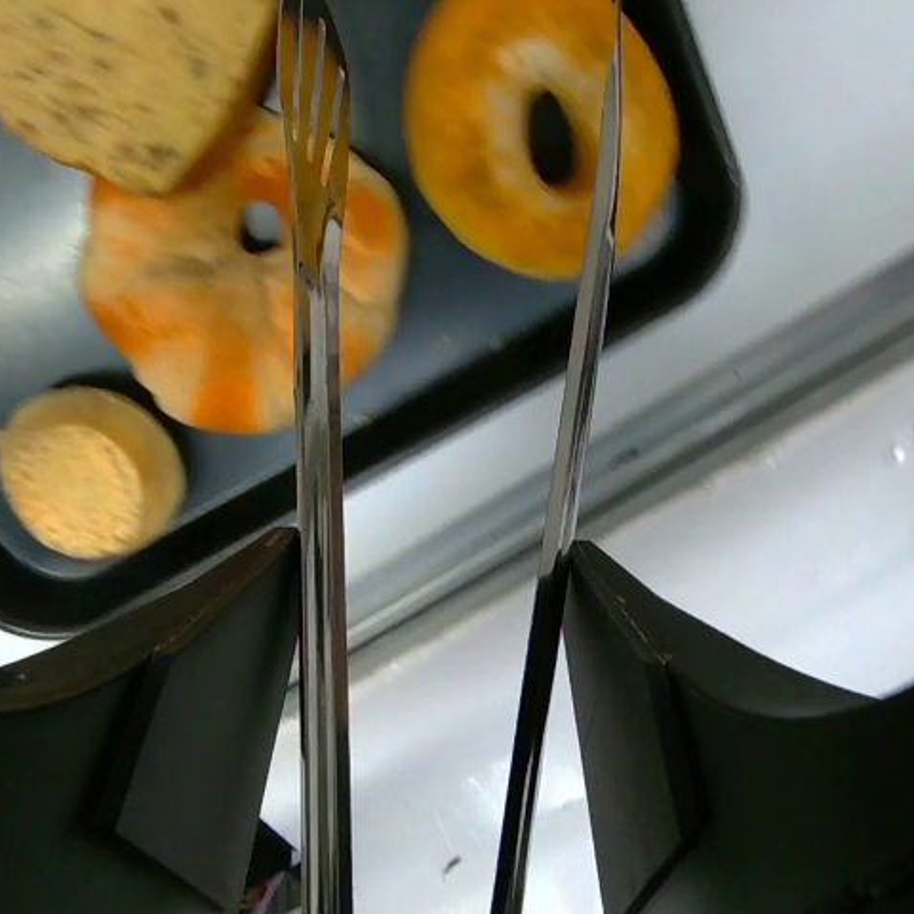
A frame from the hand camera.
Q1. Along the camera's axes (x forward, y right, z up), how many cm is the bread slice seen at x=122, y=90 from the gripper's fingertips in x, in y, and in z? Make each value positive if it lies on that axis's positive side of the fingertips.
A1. (6.1, -8.9, 12.3)

